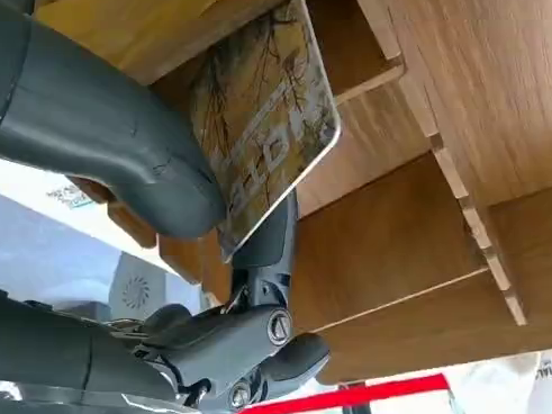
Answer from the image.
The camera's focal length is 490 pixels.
Prompt: Which object lies further away from the lens, the spot at pixel (337,334) or the spot at pixel (541,149)?
Response: The spot at pixel (337,334) is more distant.

Prompt: Let me check the distance from the spot at pixel (541,149) to the spot at pixel (387,206).
Response: It comes to 2.6 inches.

Prompt: is the spot at pixel (327,180) further away than 5 inches from cam
Yes or no?
Response: Yes

Prompt: distance camera the spot at pixel (387,206)
Response: Maybe 8.8 inches.

